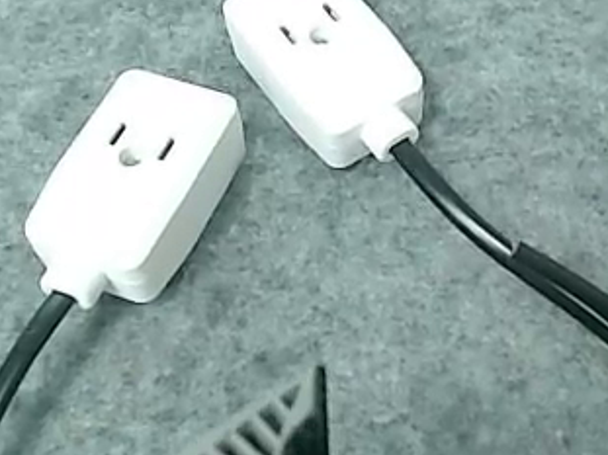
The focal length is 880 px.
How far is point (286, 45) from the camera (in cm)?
20.9
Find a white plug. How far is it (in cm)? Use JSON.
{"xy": [135, 186], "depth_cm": 18.6}
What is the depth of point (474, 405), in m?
0.191
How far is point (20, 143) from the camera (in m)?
0.214
